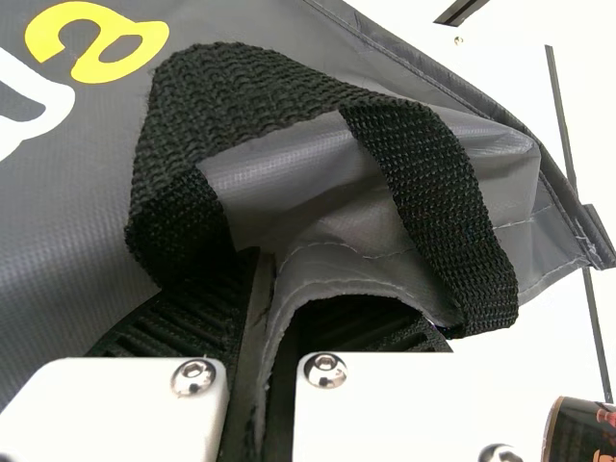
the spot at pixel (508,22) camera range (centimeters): 48.8
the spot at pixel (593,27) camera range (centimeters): 55.8
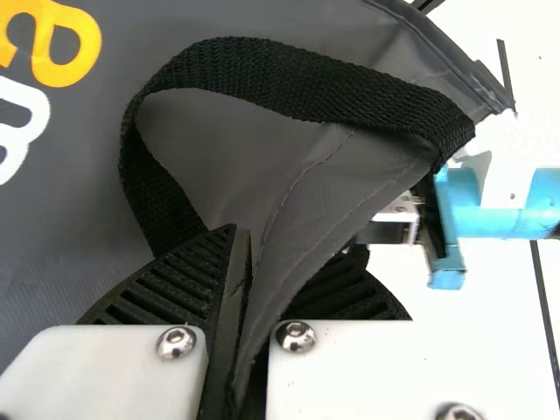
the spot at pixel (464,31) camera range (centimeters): 48.3
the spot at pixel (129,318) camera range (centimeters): 8.2
